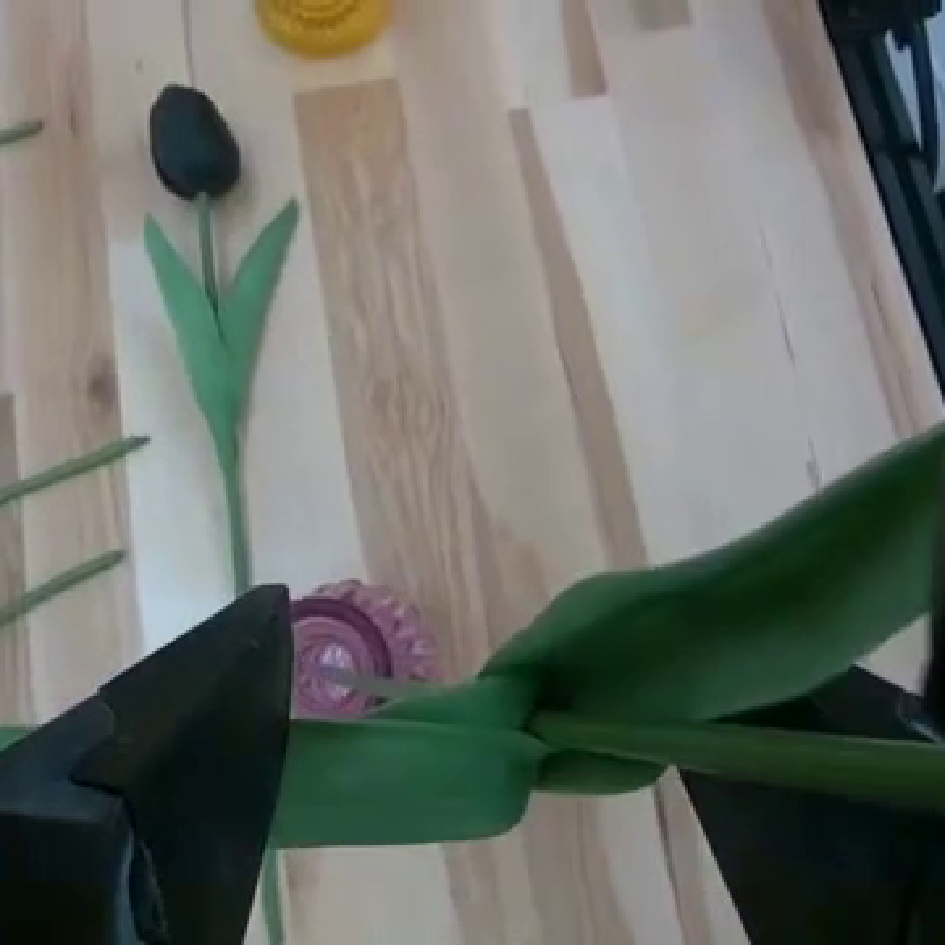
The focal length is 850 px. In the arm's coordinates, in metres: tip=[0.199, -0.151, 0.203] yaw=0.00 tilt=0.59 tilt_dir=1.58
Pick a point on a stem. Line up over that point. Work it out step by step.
Stem: at (754, 762)
Where the gripper would land: (429, 669)
Error right in the image ≈ 0.024 m
Error up in the image ≈ -0.014 m
Image right, in the arm's axes = (cos(yaw), sin(yaw)) = (cos(0.00), sin(0.00)) = (1.000, 0.000)
Image up, in the arm's axes = (-sin(yaw), cos(yaw)) = (0.000, 1.000)
Move = error right · image right + error up · image up = 0.024 · (1.000, 0.000) + (-0.014) · (0.000, 1.000) = (0.024, -0.014) m
New position = tip + move = (0.199, -0.151) + (0.024, -0.014) = (0.223, -0.165) m
Length of the move = √(0.024² + (-0.014)²) = 0.028 m
Already lined up (within 0.02 m)? 0.028 ≥ 0.02, so no
